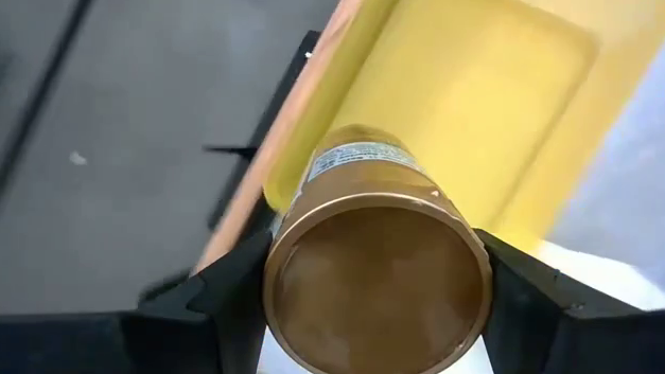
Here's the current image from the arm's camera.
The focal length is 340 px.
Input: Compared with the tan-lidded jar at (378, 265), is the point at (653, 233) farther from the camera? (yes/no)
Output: yes
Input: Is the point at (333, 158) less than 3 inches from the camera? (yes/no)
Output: no
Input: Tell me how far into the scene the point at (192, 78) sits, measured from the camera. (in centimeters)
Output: 109.1
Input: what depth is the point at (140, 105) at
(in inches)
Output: 44.4
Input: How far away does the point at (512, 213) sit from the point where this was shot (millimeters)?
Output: 278
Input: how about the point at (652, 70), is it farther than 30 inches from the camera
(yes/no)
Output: no
